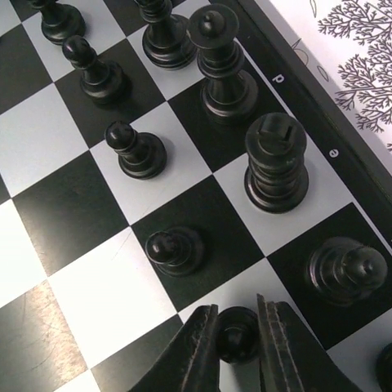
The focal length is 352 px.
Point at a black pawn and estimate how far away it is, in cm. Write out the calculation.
Pixel: (237, 331)
Endpoints: (237, 306), (237, 363)
Size in the image = 363 - 306 = 57 px
Physical size ≈ 1.5 cm
Depth = focal length * physical size / size in the image = 352 * 1.5 / 57 = 9.3 cm
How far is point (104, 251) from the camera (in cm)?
11.2
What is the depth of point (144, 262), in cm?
11.0
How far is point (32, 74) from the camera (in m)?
0.130
